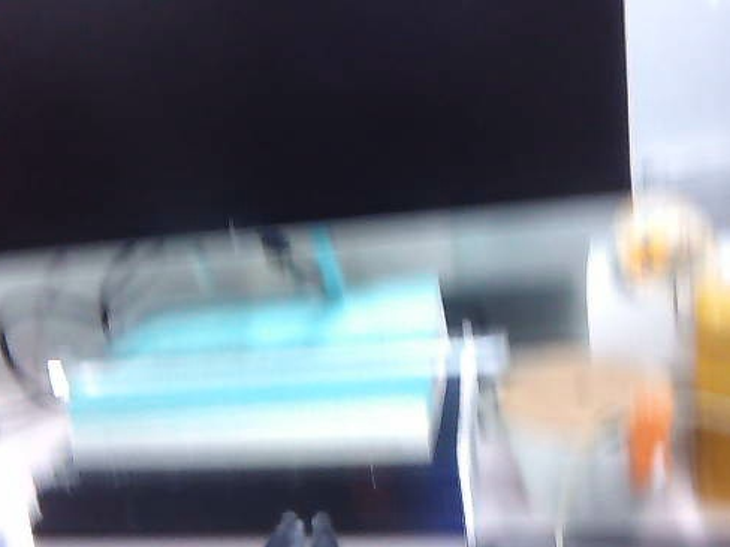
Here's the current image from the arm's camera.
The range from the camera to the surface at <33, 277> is 71.8 cm.
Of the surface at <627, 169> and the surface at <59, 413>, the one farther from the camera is the surface at <59, 413>.
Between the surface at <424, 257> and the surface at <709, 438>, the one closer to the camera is the surface at <709, 438>.
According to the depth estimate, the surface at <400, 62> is 43.8 cm from the camera.
